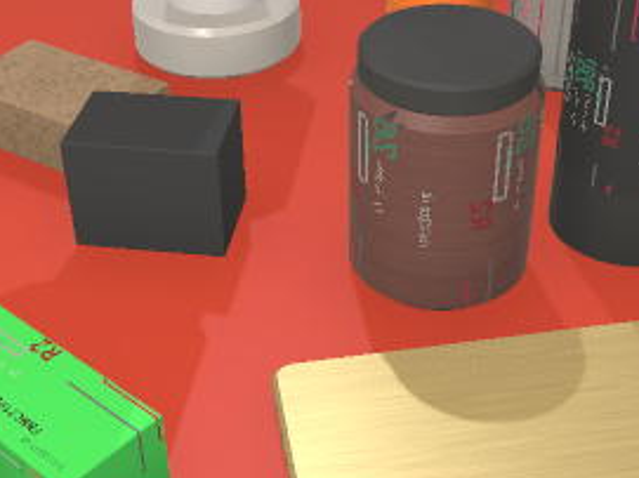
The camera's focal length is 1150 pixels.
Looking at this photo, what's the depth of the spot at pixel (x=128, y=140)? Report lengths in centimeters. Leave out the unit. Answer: 53.9
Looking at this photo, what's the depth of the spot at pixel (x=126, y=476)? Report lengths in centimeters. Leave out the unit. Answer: 42.4
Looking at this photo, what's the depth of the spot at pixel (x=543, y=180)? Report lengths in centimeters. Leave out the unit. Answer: 61.5
